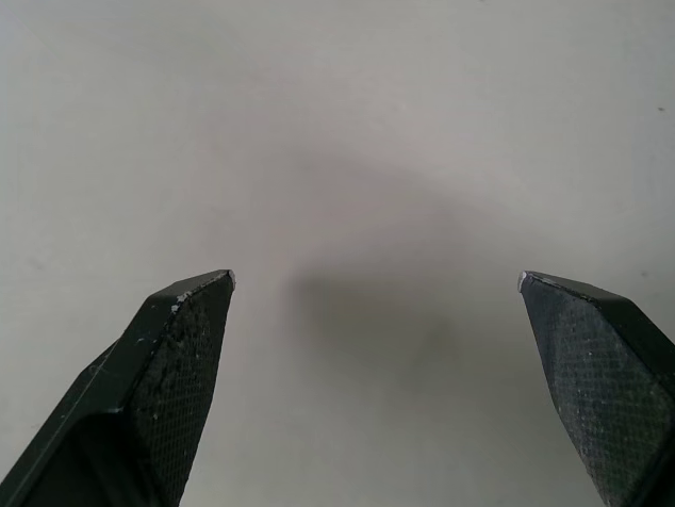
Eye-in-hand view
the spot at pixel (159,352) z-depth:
0.063 meters
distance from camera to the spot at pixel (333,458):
0.104 meters
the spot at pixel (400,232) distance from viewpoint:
0.129 meters
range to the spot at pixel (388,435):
0.109 meters
